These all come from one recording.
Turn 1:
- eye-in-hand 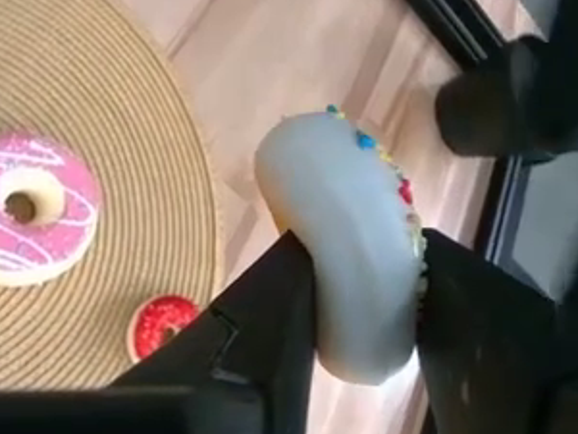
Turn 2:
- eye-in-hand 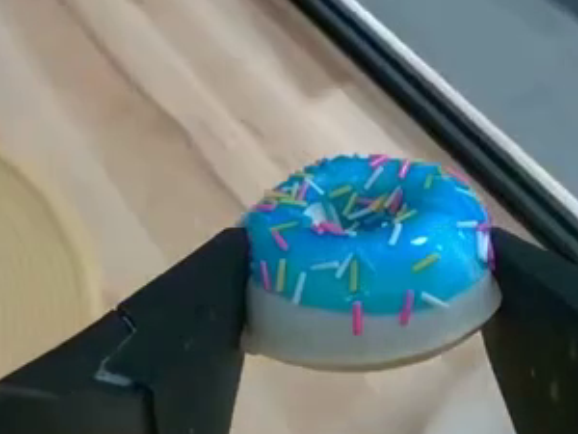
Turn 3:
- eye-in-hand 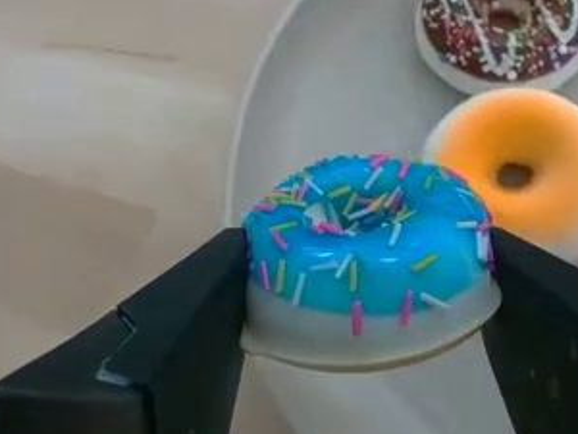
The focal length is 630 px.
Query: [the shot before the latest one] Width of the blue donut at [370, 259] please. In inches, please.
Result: roughly 1.4 inches
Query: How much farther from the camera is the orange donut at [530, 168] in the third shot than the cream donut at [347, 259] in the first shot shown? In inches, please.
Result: 2.7 inches
